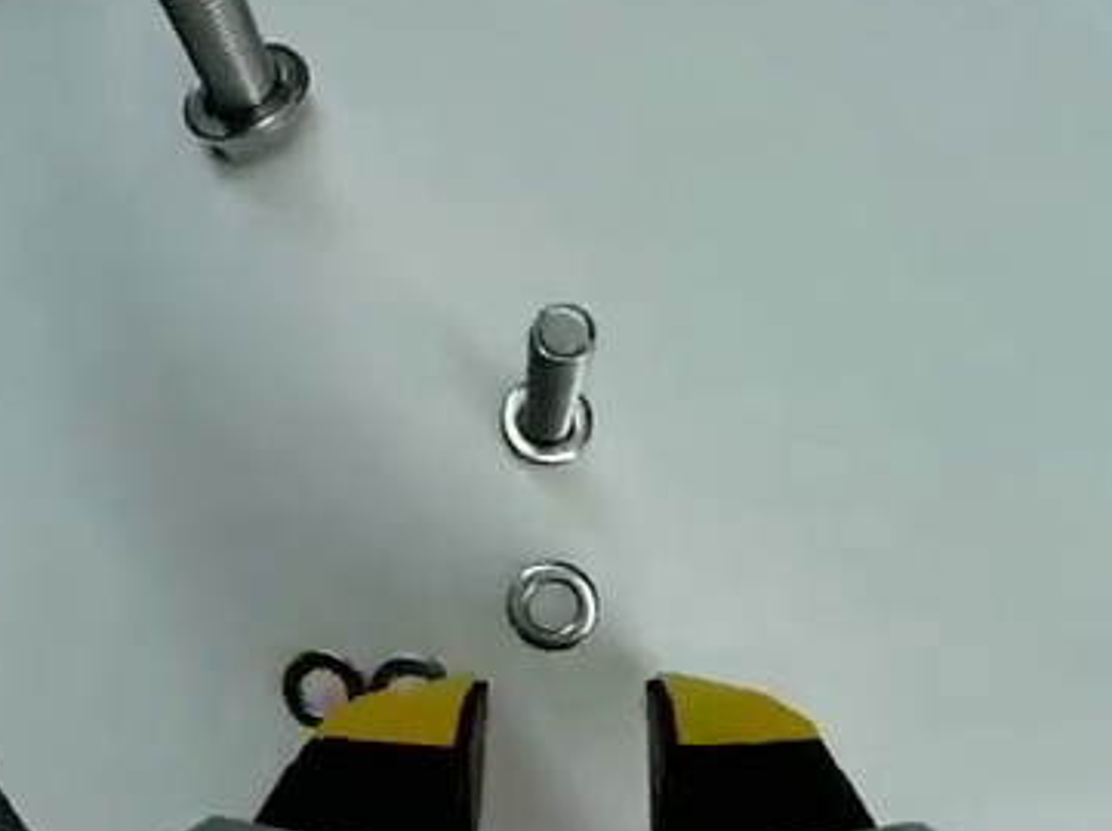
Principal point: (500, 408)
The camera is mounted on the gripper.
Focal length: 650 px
**Question:** camera frame is x right, y up, z forward. where is the small washer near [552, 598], in m?
**Answer:** 0.003, -0.044, 0.135

**Question:** Report the vector from the camera to the larger bolt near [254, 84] as three numbers in m, with axes x right, y up, z forward.
**Answer:** -0.075, 0.082, 0.144

